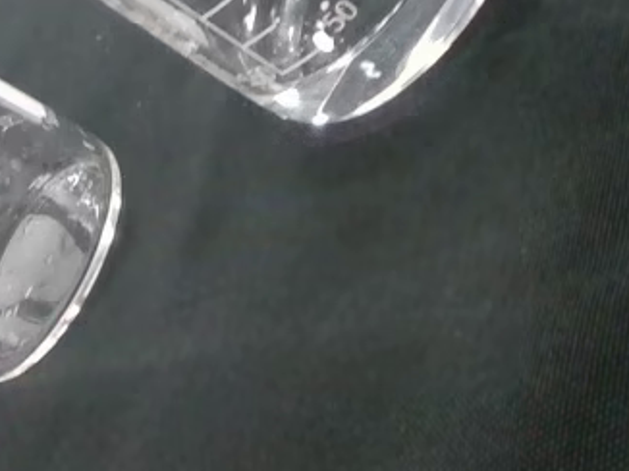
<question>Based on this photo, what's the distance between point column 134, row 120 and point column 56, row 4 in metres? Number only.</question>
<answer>0.095</answer>
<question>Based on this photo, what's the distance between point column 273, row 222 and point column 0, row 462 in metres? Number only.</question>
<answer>0.085</answer>
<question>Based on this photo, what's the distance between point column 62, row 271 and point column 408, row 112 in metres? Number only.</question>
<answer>0.094</answer>
